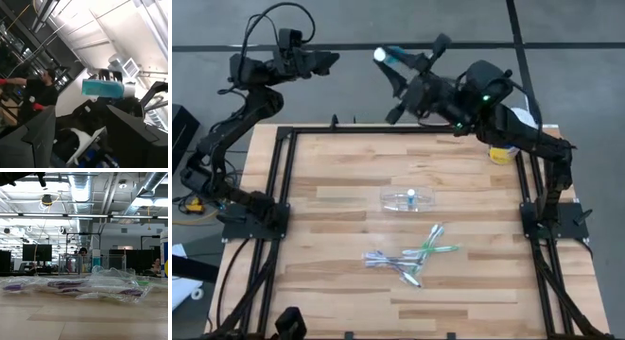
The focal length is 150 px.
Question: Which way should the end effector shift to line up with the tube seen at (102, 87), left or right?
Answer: right

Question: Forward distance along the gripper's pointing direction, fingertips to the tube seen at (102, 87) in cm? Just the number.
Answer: 15.3

